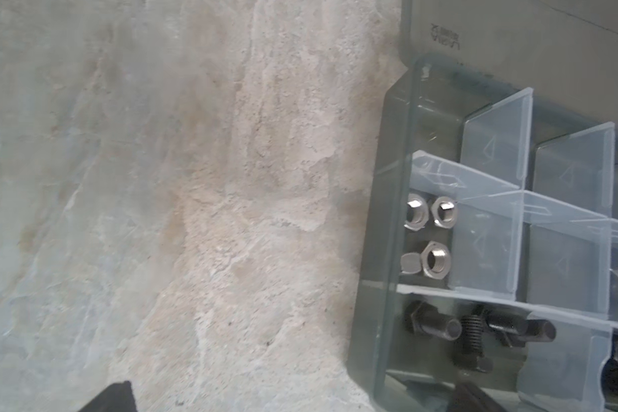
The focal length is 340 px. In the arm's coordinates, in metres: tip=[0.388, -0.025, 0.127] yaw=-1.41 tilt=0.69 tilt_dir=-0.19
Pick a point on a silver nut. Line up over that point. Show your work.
Silver nut: pixel (444, 204)
Where the gripper would land: (235, 330)
Error right in the image ≈ 0.151 m
Error up in the image ≈ 0.077 m
Image right, in the arm's axes = (cos(yaw), sin(yaw)) = (cos(-1.41), sin(-1.41)) = (0.160, -0.987)
Image up, in the arm's axes = (-sin(yaw), cos(yaw)) = (0.987, 0.160)
Move = error right × image right + error up × image up = 0.151 × (0.160, -0.987) + 0.077 × (0.987, 0.160) = (0.100, -0.137) m
Target = tip + move = (0.388, -0.025) + (0.100, -0.137) = (0.488, -0.162) m
Length of the move = √(0.100² + (-0.137)²) = 0.170 m
Lined up before the move (within 0.02 m)? 0.170 ≥ 0.02, so no
